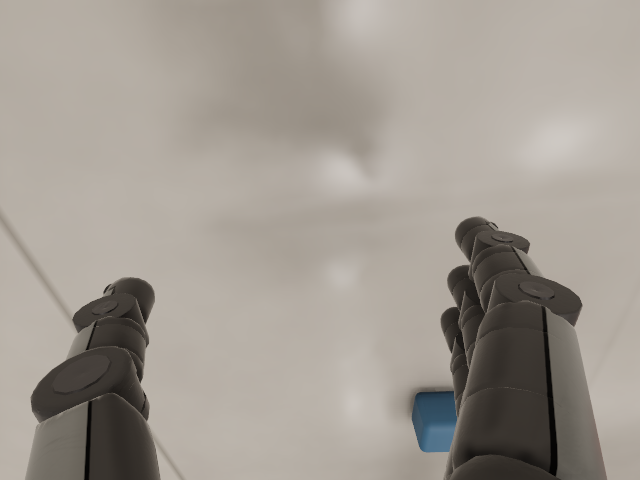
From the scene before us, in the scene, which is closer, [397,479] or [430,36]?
[430,36]

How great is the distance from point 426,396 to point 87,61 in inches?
18.47

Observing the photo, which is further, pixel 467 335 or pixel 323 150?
pixel 323 150

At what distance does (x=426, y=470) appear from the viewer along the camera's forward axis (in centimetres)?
48.2

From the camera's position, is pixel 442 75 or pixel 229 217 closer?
pixel 442 75

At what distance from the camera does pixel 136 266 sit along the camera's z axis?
288 mm

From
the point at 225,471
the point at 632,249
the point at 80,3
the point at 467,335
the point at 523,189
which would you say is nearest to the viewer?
the point at 467,335

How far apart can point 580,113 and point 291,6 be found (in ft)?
0.740

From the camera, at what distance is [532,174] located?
24.6cm

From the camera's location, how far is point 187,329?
0.329m

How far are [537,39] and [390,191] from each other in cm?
13.9

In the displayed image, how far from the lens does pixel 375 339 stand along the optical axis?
1.107ft

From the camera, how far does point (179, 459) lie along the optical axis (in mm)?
462

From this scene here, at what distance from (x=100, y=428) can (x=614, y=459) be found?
72.3 cm

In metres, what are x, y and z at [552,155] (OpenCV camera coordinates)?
(0.188, -0.068, 0.238)

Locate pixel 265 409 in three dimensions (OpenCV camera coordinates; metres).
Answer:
(-0.074, 0.231, 0.400)

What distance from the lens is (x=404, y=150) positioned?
0.774 feet

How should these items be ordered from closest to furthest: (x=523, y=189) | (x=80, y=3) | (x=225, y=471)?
(x=80, y=3) → (x=523, y=189) → (x=225, y=471)

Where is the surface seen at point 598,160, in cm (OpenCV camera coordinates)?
(22.7, -6.5, 24.0)

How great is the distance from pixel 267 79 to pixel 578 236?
1.006ft

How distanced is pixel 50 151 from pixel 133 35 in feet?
0.386

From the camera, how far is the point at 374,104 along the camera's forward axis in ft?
0.721

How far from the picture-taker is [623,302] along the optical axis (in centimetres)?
31.2
